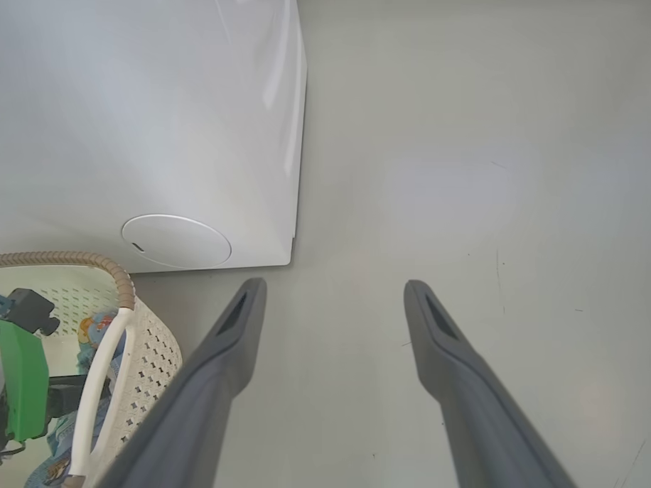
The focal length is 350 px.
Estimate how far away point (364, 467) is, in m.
0.292
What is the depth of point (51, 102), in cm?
21.1
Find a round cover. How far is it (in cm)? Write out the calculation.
Pixel: (176, 241)
Endpoints: (122, 228), (230, 255)
Apparent size = sqrt((230 - 122)^2 + (255 - 228)^2) = 111 px
Actual size ≈ 10.2 cm
Distance = focal length * actual size / apparent size = 350 * 10.2 / 111 = 32.2 cm
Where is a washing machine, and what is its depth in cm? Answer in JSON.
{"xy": [82, 118], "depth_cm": 22.0}
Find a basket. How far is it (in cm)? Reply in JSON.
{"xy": [110, 346], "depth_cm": 22.6}
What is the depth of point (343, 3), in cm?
74.9
